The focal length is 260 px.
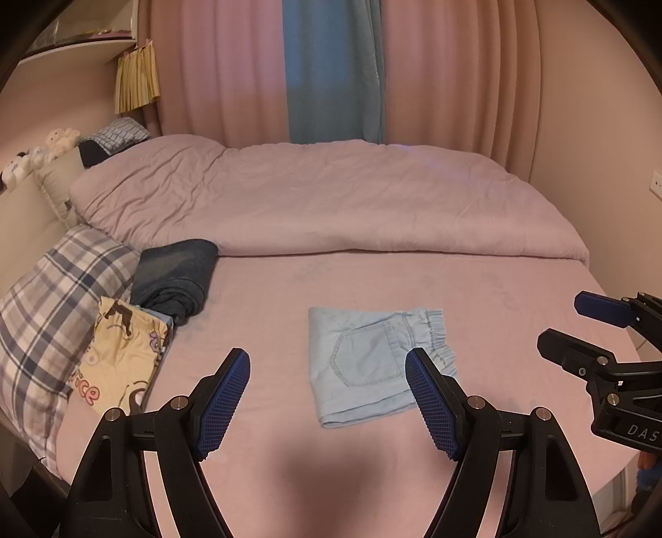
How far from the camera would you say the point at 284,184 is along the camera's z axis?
2.495 ft

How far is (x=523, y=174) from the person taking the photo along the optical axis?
3.592ft

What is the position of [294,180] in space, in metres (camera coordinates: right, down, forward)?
(-0.123, -0.326, 0.787)

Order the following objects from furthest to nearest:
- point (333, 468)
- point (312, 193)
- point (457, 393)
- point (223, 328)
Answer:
point (312, 193) → point (223, 328) → point (333, 468) → point (457, 393)

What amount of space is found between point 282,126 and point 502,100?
3.842 ft

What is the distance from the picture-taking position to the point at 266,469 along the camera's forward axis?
0.260 metres

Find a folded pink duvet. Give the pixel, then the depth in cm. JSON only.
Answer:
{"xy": [331, 198], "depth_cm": 66.2}

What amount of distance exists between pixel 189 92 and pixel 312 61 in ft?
2.162

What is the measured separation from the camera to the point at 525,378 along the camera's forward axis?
1.088 ft

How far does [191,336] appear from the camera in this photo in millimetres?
420

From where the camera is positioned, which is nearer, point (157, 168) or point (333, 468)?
point (333, 468)

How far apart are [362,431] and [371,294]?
0.268 m

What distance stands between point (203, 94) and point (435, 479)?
5.346 feet

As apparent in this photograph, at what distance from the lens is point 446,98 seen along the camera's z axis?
2.992 ft

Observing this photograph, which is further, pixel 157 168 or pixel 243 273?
pixel 157 168

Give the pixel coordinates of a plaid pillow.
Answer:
(54, 314)

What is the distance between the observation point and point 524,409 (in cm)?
29.1

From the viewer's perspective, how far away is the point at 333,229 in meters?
0.575

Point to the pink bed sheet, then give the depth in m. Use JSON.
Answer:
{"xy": [289, 298], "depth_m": 0.495}

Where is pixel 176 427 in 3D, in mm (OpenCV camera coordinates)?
(-50, 47, 60)

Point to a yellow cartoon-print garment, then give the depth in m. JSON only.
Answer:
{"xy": [120, 355], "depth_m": 0.321}
